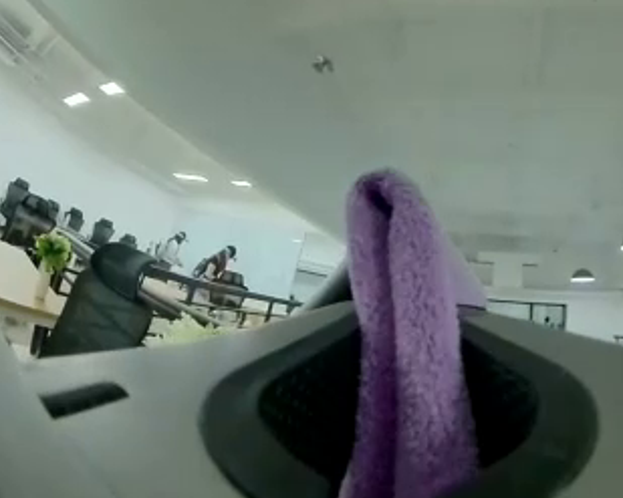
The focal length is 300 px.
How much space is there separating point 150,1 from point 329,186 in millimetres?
3072

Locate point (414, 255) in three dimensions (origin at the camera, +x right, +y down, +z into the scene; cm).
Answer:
(2.8, 0.3, 8.4)

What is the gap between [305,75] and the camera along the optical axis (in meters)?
3.11

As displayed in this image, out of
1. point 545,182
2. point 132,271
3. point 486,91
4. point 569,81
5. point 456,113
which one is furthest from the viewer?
point 545,182

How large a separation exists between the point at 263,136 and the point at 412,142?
189.9 cm

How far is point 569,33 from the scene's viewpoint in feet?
4.76

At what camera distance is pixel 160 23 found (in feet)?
6.66

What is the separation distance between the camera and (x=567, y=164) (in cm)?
285.7

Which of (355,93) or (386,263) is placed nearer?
(386,263)

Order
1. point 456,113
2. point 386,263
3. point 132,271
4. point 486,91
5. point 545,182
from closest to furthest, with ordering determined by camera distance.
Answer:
point 386,263 → point 132,271 → point 486,91 → point 456,113 → point 545,182

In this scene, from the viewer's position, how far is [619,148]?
2.24 m

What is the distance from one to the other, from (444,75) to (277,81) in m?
1.79

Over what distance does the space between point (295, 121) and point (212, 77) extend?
1111mm

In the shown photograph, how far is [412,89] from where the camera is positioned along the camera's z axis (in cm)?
283.5

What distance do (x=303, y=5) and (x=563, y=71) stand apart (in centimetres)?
263.8

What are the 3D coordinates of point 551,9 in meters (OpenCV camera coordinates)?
(1.801, -1.791, 1.350)

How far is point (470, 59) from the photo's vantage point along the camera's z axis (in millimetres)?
2181

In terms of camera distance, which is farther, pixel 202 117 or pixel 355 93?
pixel 355 93

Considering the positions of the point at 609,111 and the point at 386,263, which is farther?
the point at 609,111

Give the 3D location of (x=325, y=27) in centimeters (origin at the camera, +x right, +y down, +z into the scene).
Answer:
(2.1, -210.1, 245.8)

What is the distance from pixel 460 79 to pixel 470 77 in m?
0.11

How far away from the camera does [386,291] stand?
91 mm

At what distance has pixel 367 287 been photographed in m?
0.09
